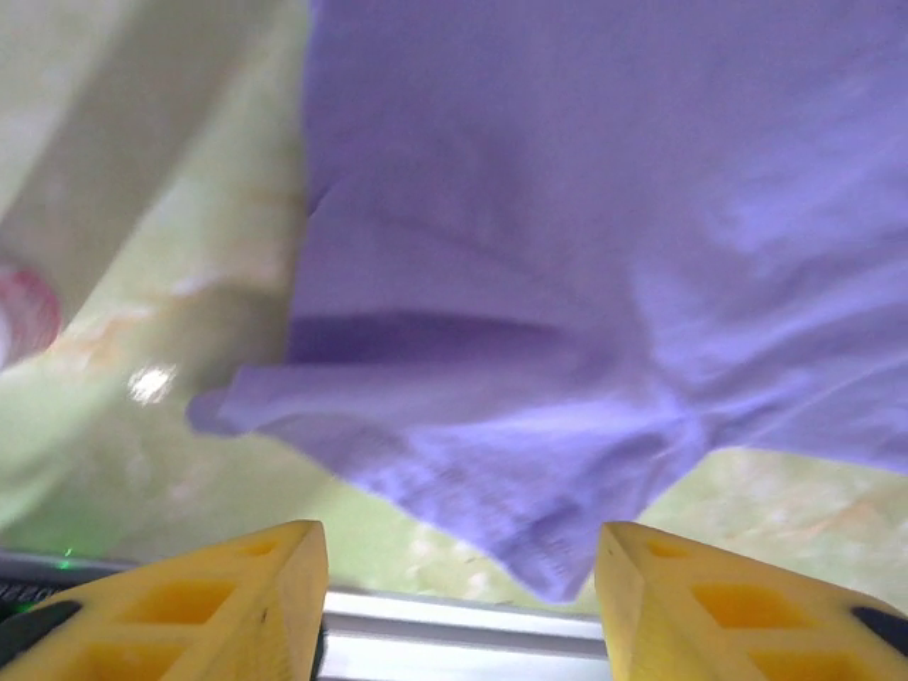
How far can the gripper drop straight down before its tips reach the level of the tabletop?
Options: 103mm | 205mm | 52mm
103mm
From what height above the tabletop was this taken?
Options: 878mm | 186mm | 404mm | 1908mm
186mm
